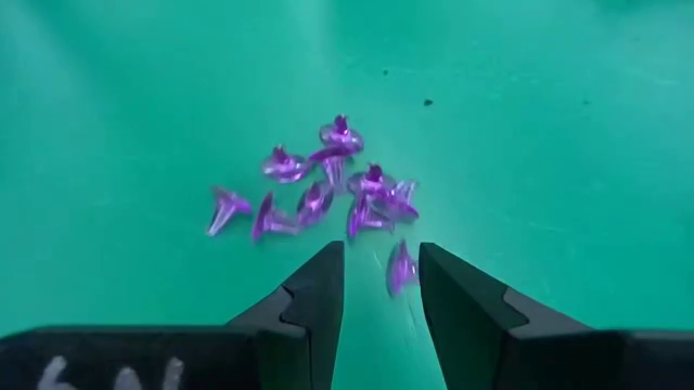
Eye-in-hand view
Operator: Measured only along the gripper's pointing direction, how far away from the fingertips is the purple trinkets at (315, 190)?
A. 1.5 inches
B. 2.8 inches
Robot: B.
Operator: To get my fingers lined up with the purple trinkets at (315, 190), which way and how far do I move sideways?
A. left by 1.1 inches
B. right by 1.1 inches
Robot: A.
